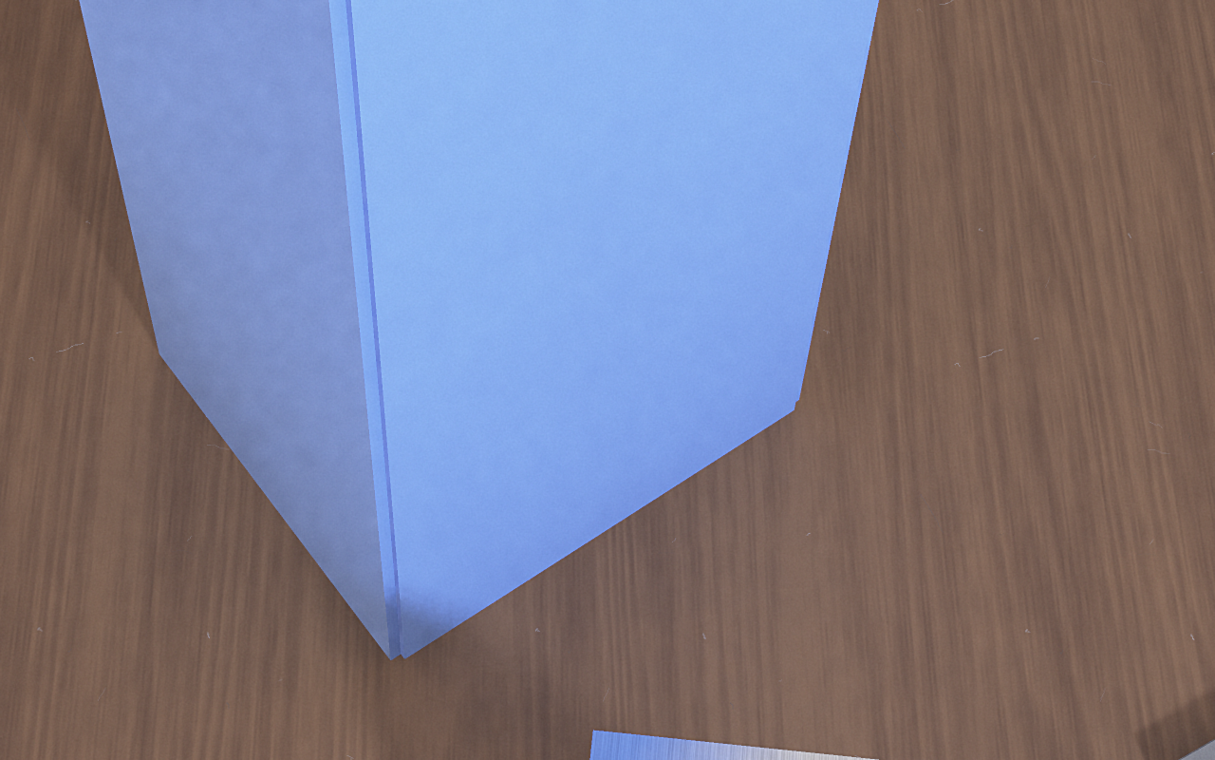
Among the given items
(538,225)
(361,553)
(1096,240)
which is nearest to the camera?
(538,225)

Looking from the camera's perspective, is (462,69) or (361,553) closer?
(462,69)

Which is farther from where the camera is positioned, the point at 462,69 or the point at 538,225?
the point at 538,225

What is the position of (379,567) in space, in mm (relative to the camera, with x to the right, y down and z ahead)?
(-107, 88, 1136)

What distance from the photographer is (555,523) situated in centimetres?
121.3

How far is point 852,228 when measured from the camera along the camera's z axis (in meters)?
1.368

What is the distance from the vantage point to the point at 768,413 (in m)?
1.284

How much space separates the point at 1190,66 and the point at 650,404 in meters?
0.461

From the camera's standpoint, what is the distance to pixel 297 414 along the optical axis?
3.661 feet

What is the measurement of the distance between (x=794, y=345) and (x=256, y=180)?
362 mm

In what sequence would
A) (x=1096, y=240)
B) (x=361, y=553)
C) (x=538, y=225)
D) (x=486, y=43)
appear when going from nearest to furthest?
(x=486, y=43)
(x=538, y=225)
(x=361, y=553)
(x=1096, y=240)

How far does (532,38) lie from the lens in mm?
875

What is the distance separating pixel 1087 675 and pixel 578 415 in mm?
303

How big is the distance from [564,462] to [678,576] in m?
0.119

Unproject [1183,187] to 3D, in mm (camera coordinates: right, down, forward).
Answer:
(330, -110, 1391)

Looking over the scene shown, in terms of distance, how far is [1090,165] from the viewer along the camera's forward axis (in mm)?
1397

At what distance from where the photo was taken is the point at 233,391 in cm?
120.2

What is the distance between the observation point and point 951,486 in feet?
4.207

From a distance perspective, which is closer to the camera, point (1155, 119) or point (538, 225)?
point (538, 225)

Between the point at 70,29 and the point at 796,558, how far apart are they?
0.535 meters

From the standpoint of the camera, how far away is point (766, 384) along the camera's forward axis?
125.3cm

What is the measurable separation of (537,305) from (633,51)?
145 millimetres

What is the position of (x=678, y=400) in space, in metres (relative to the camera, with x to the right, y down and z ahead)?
(0.035, 0.010, 1.196)
